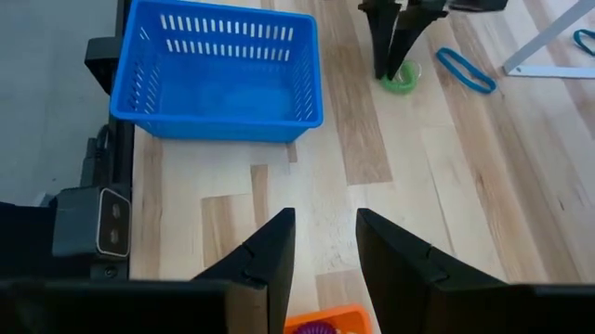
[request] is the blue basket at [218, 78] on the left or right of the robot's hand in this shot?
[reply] Left
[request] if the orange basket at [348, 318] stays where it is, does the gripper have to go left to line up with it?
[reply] No
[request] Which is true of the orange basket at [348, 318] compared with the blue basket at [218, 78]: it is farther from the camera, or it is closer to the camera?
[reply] Closer
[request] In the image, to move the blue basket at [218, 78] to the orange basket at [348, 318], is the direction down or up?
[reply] Down
